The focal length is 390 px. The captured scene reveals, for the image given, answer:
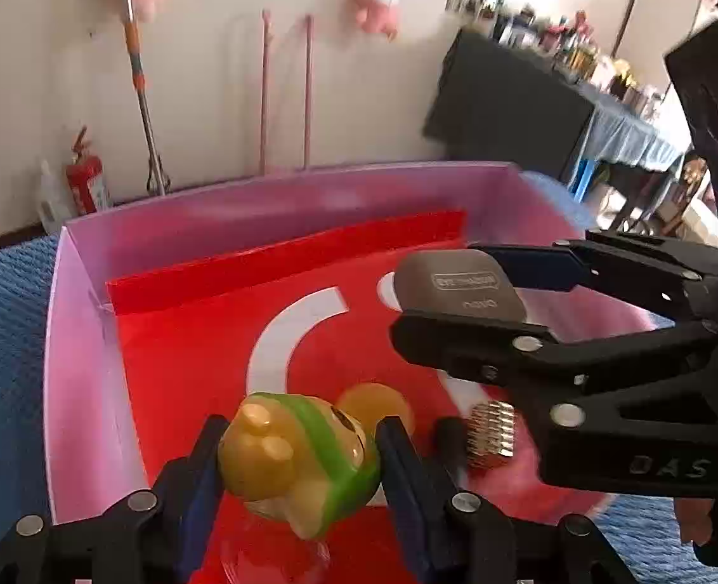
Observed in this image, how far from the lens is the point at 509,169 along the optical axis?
11.07 inches

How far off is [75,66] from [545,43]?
1702 millimetres

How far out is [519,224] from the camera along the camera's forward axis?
0.955 ft

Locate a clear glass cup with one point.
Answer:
[274, 570]

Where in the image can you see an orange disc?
[378,407]

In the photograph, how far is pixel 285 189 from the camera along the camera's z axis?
20.7 centimetres

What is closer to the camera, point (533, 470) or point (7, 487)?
point (7, 487)

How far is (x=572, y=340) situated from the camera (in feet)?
0.863

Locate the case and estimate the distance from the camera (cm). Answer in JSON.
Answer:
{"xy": [456, 288], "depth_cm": 13.2}

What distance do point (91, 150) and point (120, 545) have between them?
1.341 m

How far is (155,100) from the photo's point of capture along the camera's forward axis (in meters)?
0.992

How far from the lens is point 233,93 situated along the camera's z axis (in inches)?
43.65

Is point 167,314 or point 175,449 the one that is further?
point 167,314

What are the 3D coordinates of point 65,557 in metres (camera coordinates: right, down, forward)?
(-0.057, 0.052, 0.047)

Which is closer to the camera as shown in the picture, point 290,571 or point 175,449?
point 290,571

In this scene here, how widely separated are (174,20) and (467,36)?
40.29 inches

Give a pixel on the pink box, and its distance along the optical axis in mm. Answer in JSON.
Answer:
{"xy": [76, 329], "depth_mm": 143}

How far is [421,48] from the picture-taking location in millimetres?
1273

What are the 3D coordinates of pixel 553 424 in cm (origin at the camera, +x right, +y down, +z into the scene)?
(4.1, 2.6, 7.1)

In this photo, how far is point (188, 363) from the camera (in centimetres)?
18.9

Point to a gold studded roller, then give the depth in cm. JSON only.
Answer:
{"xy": [491, 442], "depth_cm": 17.5}

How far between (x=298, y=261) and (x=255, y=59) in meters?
1.122
